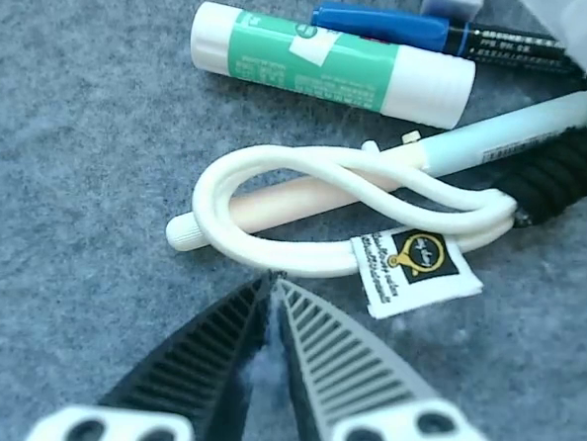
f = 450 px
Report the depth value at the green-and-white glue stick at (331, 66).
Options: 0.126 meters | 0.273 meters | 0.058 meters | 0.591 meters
0.126 meters
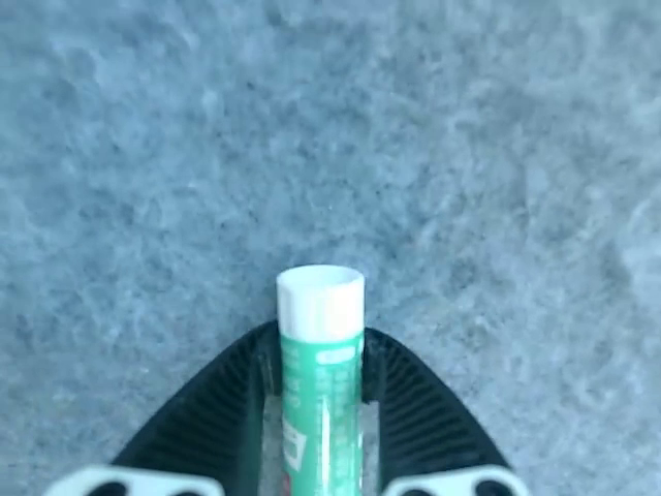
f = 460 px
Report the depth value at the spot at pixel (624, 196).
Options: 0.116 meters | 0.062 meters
0.116 meters
